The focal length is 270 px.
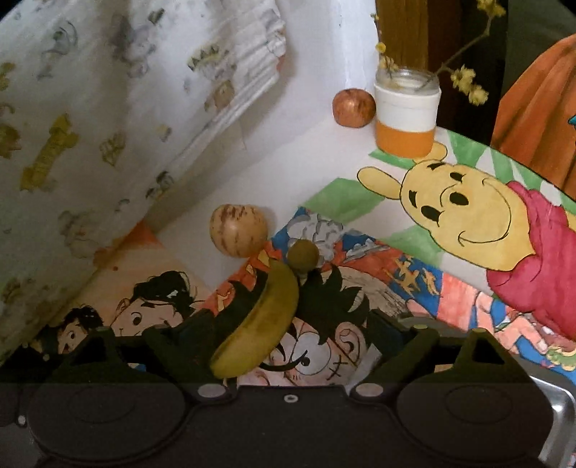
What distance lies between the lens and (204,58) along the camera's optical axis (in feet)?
0.635

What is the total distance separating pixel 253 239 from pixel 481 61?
54.2 cm

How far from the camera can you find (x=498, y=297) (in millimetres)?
175

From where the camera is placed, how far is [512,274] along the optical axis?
0.606 feet

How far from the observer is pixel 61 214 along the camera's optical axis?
17.3 cm

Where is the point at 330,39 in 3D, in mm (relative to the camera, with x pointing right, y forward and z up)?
(60, 312, 315)

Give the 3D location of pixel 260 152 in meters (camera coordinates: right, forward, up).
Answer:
(-0.040, 0.341, 0.127)

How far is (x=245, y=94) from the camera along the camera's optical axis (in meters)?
0.255

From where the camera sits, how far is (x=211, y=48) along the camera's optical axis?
0.191 m

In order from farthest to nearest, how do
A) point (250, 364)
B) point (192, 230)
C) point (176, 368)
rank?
1. point (192, 230)
2. point (250, 364)
3. point (176, 368)

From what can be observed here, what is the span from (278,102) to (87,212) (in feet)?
0.878

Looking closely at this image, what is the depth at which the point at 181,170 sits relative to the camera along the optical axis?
25.0 centimetres

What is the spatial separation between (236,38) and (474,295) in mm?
315

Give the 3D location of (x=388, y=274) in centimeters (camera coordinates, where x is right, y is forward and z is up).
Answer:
(7.8, 20.5, -2.1)

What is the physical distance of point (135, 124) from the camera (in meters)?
0.199

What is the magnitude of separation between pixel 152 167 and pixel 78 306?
17.8 cm

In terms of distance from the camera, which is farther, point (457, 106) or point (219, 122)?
point (457, 106)

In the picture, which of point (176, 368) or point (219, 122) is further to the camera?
point (219, 122)

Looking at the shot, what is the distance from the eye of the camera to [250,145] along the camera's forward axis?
33.1 cm

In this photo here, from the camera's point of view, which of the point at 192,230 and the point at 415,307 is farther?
the point at 192,230

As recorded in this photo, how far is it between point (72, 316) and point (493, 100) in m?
0.764

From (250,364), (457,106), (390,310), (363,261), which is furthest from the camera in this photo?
(457,106)

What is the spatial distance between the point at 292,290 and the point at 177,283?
0.386 ft
